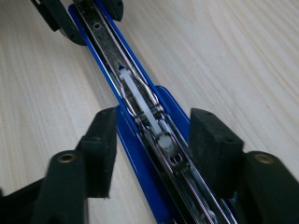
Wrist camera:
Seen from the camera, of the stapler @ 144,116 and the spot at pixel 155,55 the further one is the spot at pixel 155,55.
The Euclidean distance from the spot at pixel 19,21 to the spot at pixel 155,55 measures 0.144 metres.
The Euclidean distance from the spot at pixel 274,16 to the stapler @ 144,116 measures 0.148 metres.
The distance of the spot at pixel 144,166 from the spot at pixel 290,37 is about 0.158 metres.
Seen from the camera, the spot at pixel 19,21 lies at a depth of 0.195 metres.
